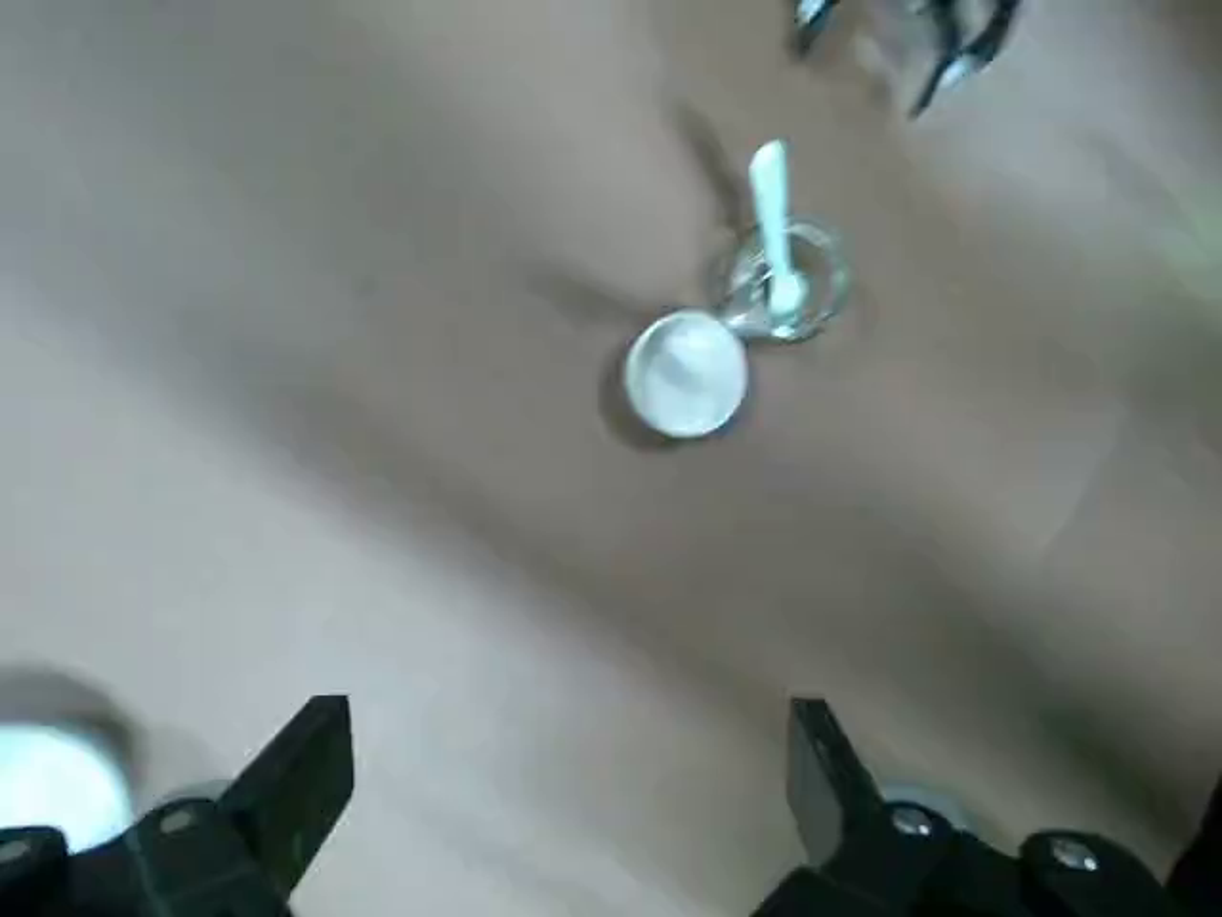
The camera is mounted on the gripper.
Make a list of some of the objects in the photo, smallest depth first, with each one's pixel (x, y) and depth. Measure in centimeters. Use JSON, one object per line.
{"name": "white round object", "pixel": [50, 776], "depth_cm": 41.6}
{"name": "white round object", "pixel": [686, 375], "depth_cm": 51.5}
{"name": "clear glass cup", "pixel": [818, 253], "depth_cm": 54.4}

